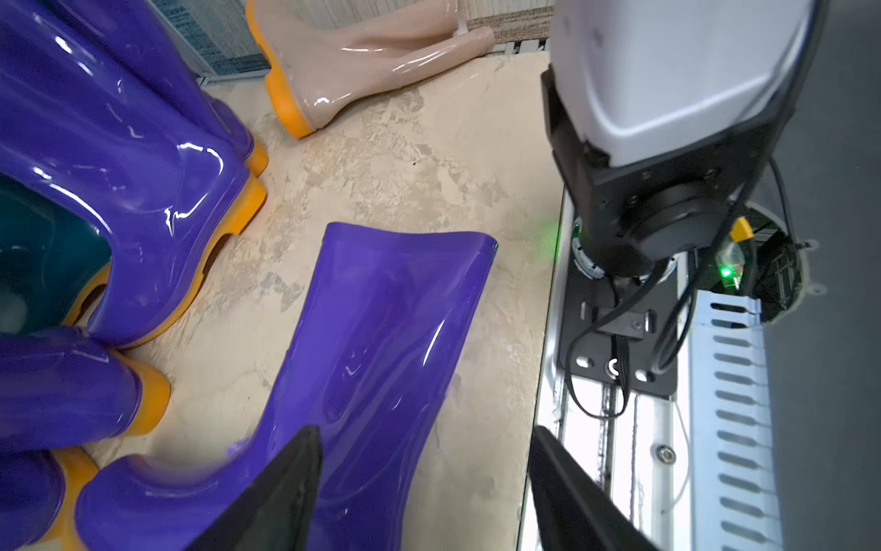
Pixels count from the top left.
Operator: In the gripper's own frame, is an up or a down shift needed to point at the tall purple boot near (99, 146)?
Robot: up
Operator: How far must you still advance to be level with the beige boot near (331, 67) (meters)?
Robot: 0.385m
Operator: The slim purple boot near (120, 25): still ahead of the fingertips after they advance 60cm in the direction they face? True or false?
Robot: false
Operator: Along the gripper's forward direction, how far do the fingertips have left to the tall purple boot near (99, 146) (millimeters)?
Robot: 250mm
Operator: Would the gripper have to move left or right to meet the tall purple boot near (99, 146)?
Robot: left
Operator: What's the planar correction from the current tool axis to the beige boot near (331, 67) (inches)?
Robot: left 4.6in, up 4.8in
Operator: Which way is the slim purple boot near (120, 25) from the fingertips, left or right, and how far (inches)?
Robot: left 10.6in
